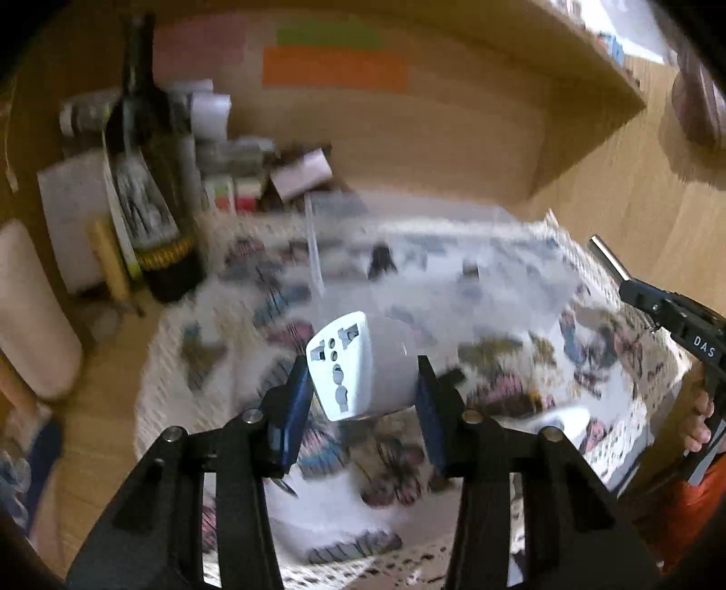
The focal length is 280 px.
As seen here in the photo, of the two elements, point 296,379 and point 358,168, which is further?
point 358,168

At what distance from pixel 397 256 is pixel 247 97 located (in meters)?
0.303

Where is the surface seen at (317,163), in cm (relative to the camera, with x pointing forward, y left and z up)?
(31.4, 5.6, 16.0)

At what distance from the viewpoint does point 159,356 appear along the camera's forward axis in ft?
0.616

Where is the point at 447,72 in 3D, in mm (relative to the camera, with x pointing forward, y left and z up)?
(318, -130, 343)

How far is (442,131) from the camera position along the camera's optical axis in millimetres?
386

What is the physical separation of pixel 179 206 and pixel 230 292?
9.8cm

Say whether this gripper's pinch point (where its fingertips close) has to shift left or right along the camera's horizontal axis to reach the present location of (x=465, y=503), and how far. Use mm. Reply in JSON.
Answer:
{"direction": "right", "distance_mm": 22}

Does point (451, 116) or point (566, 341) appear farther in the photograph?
point (451, 116)

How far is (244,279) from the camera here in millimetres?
264

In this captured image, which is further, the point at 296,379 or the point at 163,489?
the point at 296,379

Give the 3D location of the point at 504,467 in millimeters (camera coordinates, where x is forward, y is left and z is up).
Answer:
(51, -33, -41)

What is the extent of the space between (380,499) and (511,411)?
0.124 m

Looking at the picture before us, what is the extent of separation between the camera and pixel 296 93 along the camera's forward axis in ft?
0.994

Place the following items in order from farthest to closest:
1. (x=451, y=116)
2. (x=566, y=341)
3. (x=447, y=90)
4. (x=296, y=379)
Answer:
(x=451, y=116) → (x=447, y=90) → (x=566, y=341) → (x=296, y=379)

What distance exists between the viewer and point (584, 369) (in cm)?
22.6

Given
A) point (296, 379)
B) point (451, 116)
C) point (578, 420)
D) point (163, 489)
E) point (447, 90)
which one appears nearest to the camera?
point (163, 489)

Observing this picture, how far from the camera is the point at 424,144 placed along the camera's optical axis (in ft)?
1.298

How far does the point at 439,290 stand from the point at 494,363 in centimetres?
10.4

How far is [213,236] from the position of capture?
0.281 m

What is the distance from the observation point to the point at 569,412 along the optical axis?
16.9cm

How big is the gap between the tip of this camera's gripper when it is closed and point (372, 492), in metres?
0.086

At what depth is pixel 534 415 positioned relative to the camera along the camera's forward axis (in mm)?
177

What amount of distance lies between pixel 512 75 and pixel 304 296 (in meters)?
0.503

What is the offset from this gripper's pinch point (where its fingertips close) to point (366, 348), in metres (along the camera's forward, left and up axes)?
(-0.042, -0.001, 0.017)

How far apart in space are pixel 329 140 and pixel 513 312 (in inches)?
13.27

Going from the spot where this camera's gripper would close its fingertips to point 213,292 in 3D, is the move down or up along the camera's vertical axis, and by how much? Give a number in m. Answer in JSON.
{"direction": "up", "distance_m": 0.036}
